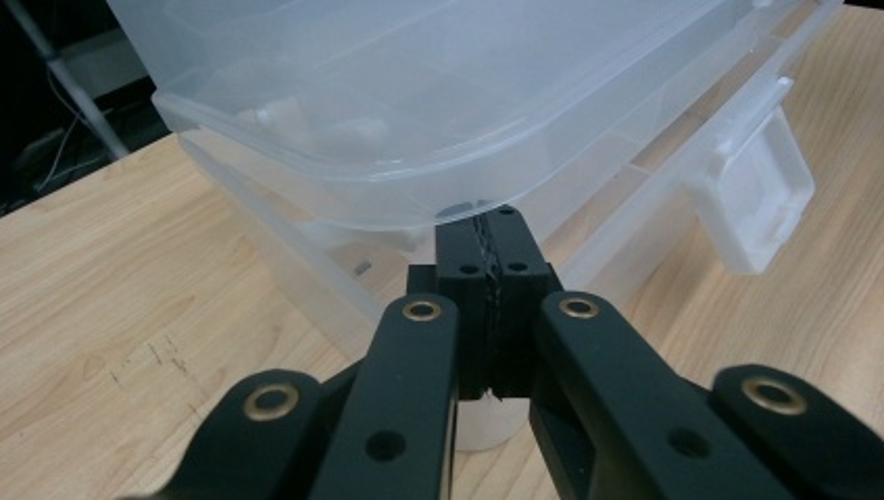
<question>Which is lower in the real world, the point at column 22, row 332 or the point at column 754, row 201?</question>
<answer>It's the point at column 22, row 332.</answer>
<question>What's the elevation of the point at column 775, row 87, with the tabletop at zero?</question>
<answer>It's 9.7 centimetres up.</answer>
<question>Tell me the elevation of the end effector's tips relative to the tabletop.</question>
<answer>The drop is 11.8 centimetres.</answer>
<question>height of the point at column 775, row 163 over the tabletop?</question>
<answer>It's 6.8 centimetres up.</answer>
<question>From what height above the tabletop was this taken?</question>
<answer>The camera is at 20.3 centimetres.</answer>
